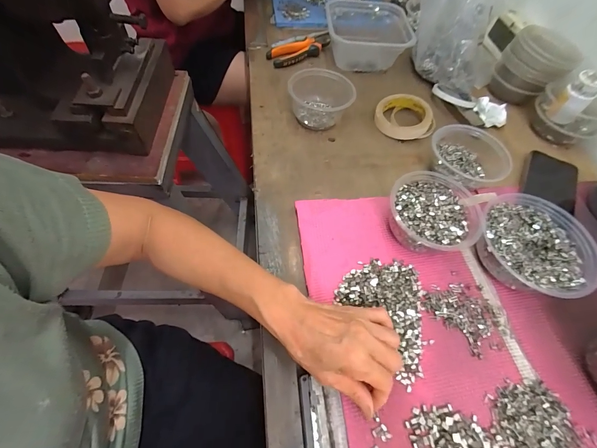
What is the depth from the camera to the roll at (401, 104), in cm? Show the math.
Edge pixels: (374, 117), (433, 117)
Actual size across the view ~ 11.0 cm
Size in the image = 433 - 374 = 59 px
Focal length ~ 300 px
Distance = focal length * actual size / size in the image = 300 * 11.0 / 59 = 55.9 cm
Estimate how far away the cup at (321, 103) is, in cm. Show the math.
Edge pixels: (287, 91), (356, 91)
Actual size across the view ~ 12.2 cm
Size in the image = 356 - 287 = 69 px
Distance = focal length * actual size / size in the image = 300 * 12.2 / 69 = 53.0 cm
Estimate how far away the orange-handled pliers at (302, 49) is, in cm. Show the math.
Edge pixels: (267, 59), (330, 41)
Actual size across the view ~ 14.4 cm
Size in the image = sqrt((330 - 267)**2 + (59 - 41)**2) = 66 px
Distance = focal length * actual size / size in the image = 300 * 14.4 / 66 = 65.5 cm
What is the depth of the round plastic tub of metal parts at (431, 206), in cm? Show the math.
Edge pixels: (389, 201), (485, 201)
Actual size across the view ~ 13.1 cm
Size in the image = 485 - 389 = 96 px
Distance = focal length * actual size / size in the image = 300 * 13.1 / 96 = 40.9 cm
